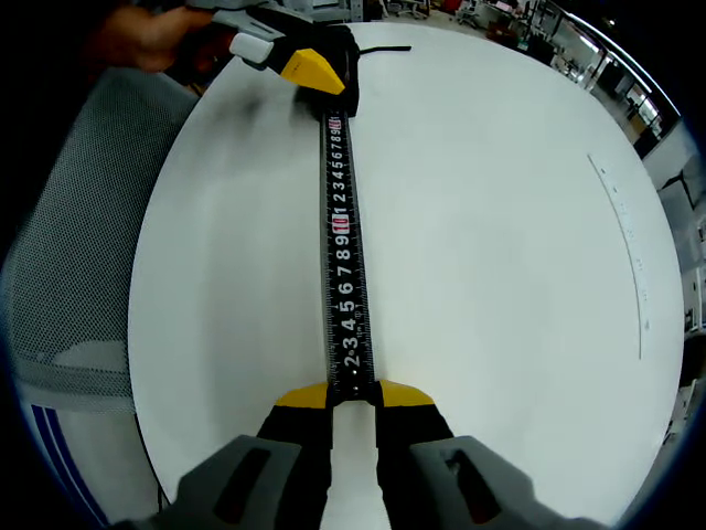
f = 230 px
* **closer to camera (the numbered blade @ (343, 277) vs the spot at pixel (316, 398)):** spot at pixel (316, 398)
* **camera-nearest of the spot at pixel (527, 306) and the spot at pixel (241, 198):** spot at pixel (527, 306)
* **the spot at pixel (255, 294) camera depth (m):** 0.140
